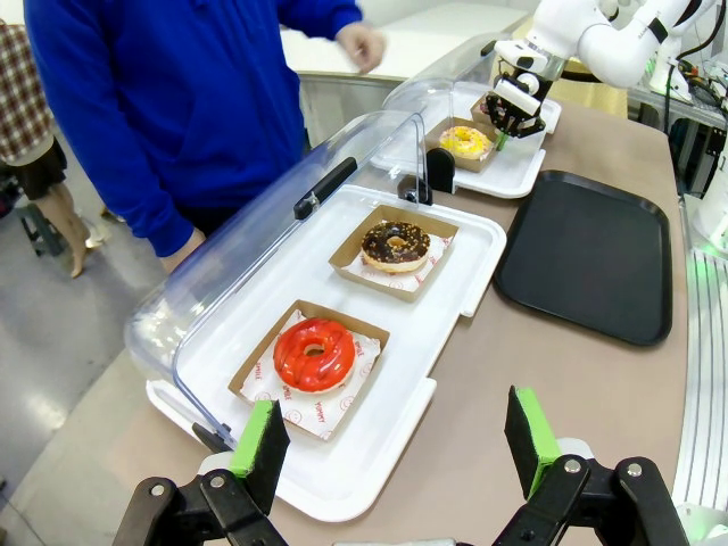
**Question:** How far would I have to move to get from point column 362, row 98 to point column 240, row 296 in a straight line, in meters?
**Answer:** 0.979 meters

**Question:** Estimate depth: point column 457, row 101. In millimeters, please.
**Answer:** 928 millimeters

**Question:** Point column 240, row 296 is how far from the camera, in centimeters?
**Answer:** 55.4 centimeters

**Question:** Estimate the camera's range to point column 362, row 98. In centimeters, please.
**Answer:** 128.8 centimeters

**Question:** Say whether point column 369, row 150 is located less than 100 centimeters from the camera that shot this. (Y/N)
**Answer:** Y

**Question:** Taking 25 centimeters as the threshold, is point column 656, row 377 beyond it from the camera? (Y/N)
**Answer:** Y

